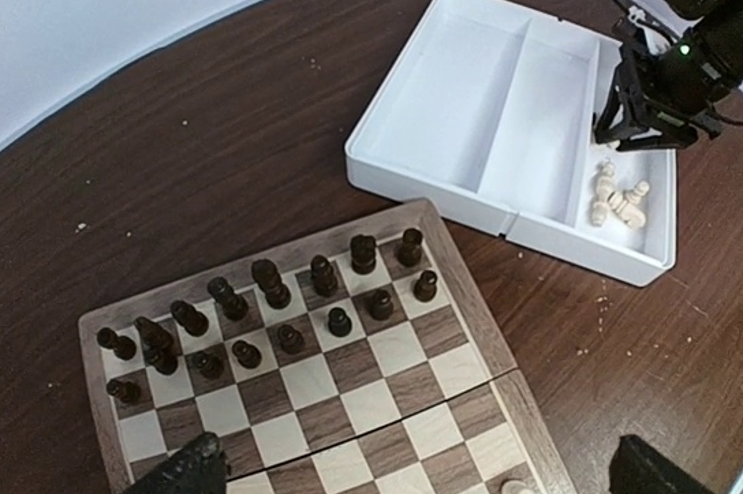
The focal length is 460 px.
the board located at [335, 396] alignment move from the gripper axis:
Left by 53 millimetres and down by 123 millimetres
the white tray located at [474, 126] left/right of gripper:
Right
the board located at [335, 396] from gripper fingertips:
196 millimetres
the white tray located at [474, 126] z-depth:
417 millimetres
